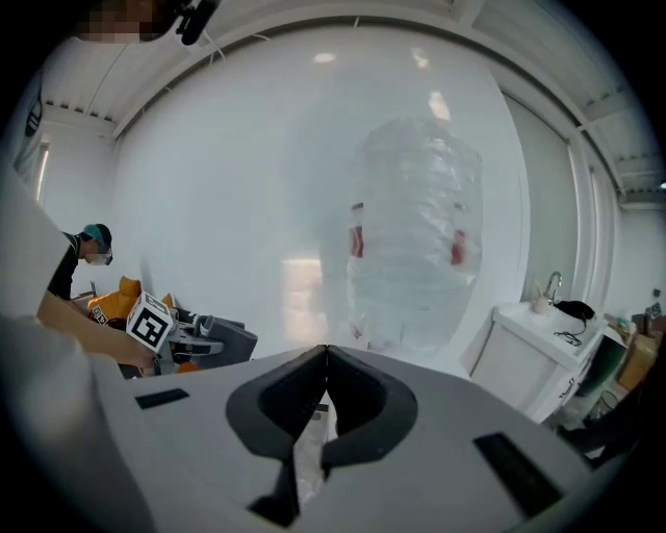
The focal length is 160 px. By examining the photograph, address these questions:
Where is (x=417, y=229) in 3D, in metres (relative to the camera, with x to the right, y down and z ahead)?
(0.119, -0.052, 0.202)

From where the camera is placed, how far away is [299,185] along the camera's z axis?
0.620 meters

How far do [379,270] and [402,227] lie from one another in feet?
0.250

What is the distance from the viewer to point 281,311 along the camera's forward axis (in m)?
0.720

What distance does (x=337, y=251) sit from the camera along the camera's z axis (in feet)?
2.116

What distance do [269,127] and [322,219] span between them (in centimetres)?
55.4

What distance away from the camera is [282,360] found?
0.279 feet

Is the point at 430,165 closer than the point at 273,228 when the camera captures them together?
Yes

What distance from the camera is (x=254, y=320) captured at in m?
0.747

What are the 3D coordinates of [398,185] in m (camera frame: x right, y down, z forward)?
(0.096, -0.118, 0.206)

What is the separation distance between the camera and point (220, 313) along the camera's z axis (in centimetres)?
77.3

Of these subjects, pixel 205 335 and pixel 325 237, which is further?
pixel 325 237

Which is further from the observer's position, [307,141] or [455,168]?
[307,141]

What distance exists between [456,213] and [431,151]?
0.109m

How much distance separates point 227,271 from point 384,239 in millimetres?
795

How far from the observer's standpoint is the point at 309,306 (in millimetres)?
699

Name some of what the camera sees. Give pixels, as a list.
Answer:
- tap (548, 286)
- cap (97, 232)

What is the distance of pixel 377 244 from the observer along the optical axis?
0.245 metres
